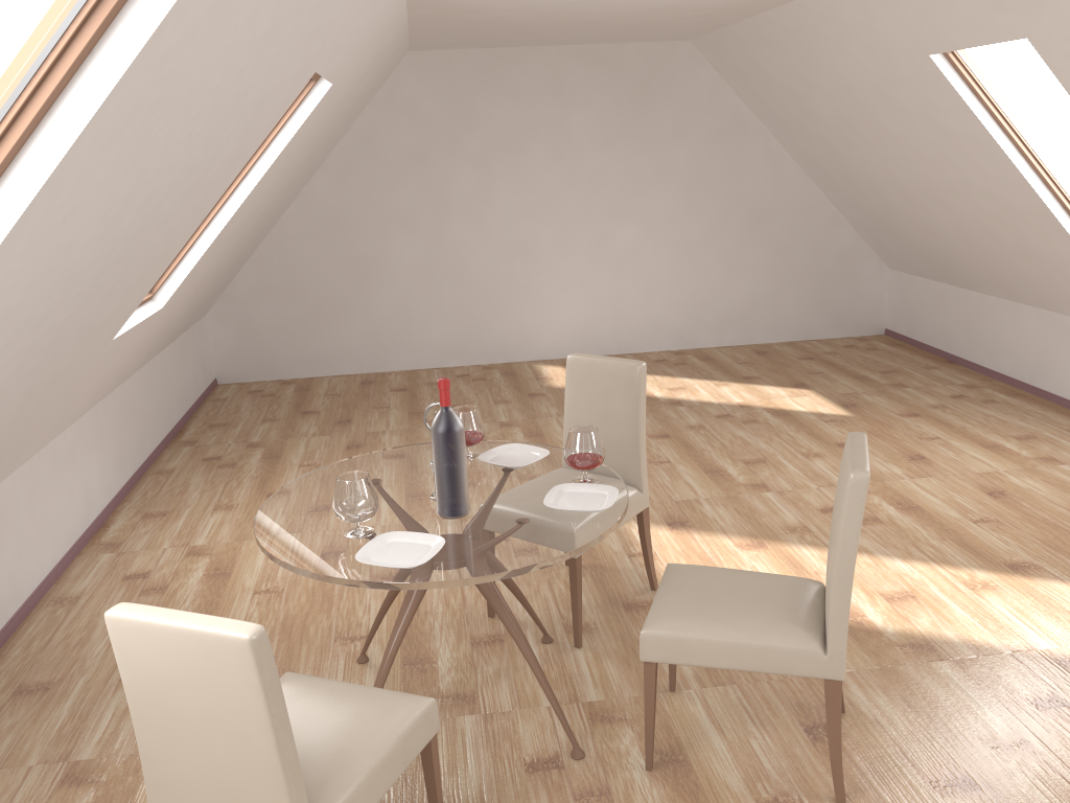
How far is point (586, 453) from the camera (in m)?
3.02
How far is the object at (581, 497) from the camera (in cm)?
292.9
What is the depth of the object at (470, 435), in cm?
339.1
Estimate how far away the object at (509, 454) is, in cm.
334.6
